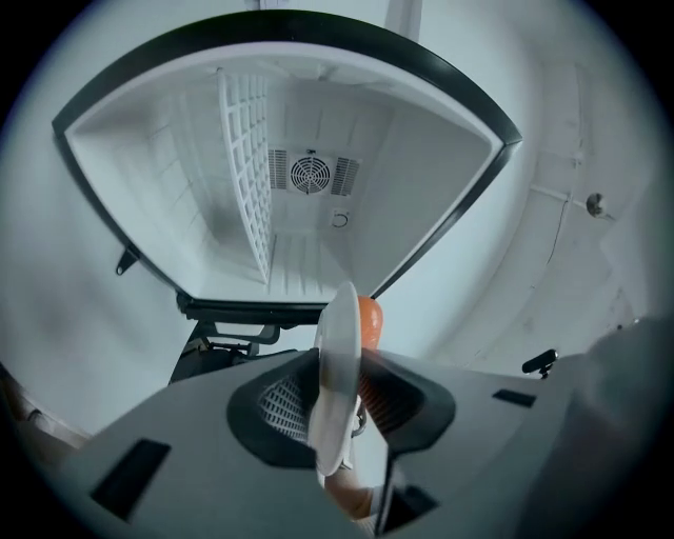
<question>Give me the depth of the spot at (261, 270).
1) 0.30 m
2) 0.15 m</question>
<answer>1) 0.30 m</answer>
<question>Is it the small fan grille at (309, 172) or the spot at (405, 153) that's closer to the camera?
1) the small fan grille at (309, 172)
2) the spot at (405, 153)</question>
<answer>2) the spot at (405, 153)</answer>
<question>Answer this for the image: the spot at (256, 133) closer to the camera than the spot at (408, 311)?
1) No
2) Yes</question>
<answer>2) Yes</answer>
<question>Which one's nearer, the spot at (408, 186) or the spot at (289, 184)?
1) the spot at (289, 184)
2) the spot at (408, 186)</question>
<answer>2) the spot at (408, 186)</answer>
